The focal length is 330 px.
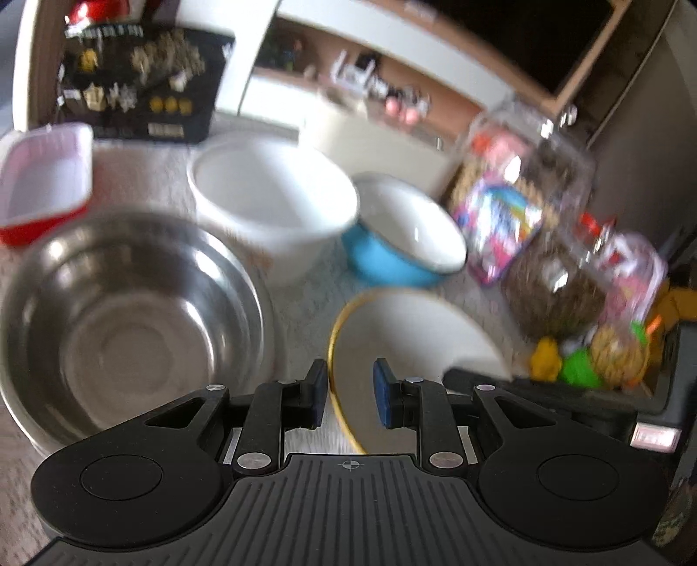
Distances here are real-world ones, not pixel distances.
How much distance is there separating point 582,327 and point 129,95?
0.646 m

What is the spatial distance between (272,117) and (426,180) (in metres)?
1.291

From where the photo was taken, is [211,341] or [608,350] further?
[608,350]

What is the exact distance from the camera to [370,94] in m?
1.587

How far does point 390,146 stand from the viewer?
0.415 meters

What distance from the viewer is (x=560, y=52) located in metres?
1.262

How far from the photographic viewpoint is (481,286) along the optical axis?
0.430 metres

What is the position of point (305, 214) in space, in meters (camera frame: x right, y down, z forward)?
(-0.044, -0.069, 0.301)

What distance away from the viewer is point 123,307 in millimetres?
188

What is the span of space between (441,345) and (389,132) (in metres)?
0.309

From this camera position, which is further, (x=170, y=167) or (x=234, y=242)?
(x=170, y=167)

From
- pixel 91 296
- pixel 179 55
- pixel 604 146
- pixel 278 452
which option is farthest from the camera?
pixel 604 146

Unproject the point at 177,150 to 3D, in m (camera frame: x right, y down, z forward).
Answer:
(-0.221, -0.172, 0.342)

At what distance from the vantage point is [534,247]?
39.3 cm

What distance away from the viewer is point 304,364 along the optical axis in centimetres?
24.1

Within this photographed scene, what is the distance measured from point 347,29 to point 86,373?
1.596m

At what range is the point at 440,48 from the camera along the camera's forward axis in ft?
4.144

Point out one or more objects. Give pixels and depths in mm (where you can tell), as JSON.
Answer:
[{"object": "blue bowl", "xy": [404, 235], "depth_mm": 371}, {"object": "white bowl", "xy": [274, 196], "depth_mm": 305}, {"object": "steel bowl", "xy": [126, 322], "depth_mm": 185}, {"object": "white gold-rimmed plate", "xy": [404, 335]}]
